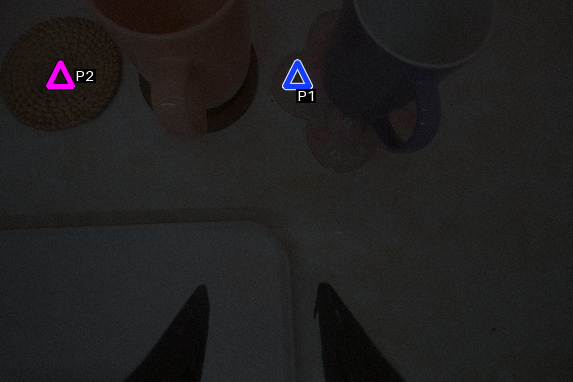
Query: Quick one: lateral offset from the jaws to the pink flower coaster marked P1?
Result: Right 0.034 metres
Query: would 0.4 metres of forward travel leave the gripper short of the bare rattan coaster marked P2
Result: No
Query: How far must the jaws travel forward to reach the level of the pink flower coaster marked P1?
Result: ~0.178 metres
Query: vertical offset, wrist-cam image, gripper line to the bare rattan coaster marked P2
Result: Up 0.064 metres
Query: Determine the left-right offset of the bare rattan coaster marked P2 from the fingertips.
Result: Left 0.190 metres
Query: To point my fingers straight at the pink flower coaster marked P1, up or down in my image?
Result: Up
